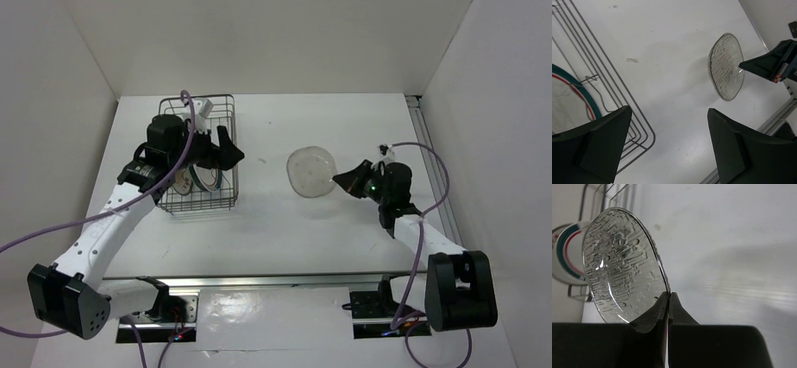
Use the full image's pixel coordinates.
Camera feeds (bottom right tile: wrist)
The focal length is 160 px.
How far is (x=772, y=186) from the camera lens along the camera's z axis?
8.10 inches

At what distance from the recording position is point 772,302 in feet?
0.617

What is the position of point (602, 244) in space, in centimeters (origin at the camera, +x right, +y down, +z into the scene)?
(-8.5, -3.7, 18.7)

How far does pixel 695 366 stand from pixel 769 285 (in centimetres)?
19.9

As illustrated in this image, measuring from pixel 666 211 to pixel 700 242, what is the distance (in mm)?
143

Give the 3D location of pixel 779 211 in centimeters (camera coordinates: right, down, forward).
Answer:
(13.1, -8.0, 19.5)

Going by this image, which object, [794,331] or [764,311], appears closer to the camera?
[794,331]

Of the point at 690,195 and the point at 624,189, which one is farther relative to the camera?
the point at 624,189

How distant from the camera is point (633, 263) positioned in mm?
171

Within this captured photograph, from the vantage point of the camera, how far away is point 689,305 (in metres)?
0.284

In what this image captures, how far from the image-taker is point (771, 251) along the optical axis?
196mm

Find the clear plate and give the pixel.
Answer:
[620,264]

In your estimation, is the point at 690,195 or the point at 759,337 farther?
the point at 690,195

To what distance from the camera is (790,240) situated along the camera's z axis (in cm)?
18.3

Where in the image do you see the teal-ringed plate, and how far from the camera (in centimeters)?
[562, 253], 42.4 centimeters

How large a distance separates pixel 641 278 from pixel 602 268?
0.202 ft

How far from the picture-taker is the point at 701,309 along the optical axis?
0.864 ft

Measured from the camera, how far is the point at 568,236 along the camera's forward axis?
0.431 m

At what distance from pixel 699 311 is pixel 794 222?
0.179m
